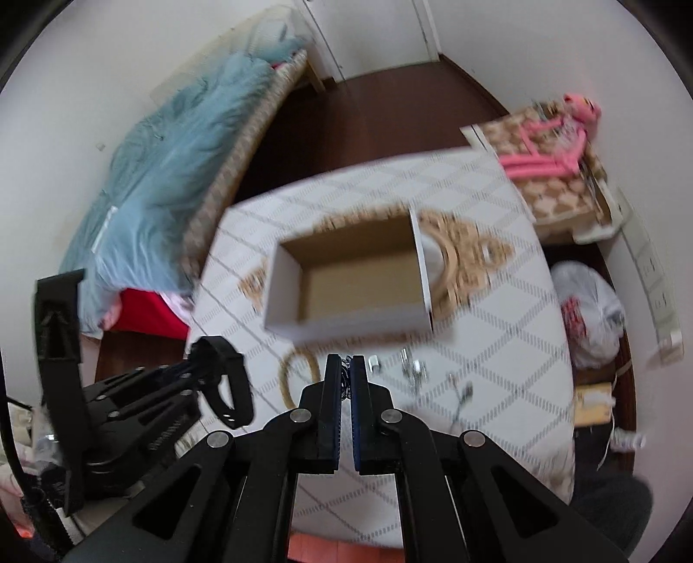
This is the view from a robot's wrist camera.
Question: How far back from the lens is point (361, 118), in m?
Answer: It's roughly 1.359 m from the lens.

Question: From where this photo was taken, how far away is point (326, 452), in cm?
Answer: Estimated at 6.5 cm.

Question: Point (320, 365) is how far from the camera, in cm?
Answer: The depth is 32.1 cm.

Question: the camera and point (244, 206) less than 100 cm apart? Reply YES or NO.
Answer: YES

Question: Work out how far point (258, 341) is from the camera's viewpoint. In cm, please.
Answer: Depth: 36.9 cm.

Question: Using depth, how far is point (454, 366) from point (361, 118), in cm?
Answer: About 157.8 cm, straight-line.

